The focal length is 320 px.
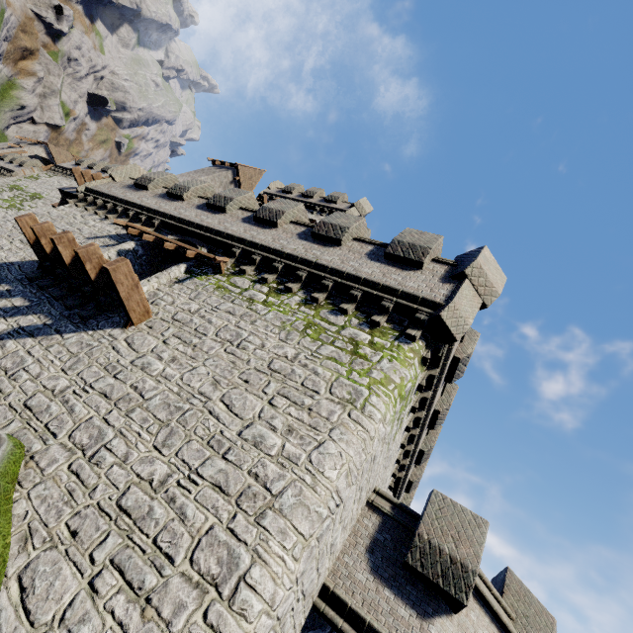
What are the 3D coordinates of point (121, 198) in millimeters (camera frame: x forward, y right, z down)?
(15797, -9750, -5899)

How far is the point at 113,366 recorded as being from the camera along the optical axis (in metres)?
7.46

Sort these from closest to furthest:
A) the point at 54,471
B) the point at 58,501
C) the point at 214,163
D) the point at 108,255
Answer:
the point at 58,501, the point at 54,471, the point at 108,255, the point at 214,163

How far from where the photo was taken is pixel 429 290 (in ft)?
29.9

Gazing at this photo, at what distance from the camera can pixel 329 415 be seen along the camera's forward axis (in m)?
6.36

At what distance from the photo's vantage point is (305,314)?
904 centimetres

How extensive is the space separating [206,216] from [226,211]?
2.89ft

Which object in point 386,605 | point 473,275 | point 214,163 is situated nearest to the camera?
point 386,605

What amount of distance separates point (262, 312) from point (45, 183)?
38.6 metres

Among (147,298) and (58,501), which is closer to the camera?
(58,501)

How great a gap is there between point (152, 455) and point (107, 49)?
111263 millimetres

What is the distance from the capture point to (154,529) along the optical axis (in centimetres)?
479

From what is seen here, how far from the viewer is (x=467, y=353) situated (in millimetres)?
11062

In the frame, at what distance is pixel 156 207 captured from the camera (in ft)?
48.8

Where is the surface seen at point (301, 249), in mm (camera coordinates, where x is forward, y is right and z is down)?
(11234, -544, -2370)

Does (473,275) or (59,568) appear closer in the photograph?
(59,568)

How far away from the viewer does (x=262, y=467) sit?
18.2 feet

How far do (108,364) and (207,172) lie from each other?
27913mm

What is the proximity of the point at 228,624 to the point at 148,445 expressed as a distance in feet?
10.2

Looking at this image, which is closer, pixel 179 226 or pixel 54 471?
pixel 54 471

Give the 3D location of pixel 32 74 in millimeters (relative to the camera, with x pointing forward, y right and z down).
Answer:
(56188, -50481, -42931)

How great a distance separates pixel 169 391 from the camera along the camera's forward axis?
6.87 metres

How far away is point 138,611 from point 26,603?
1.51 metres
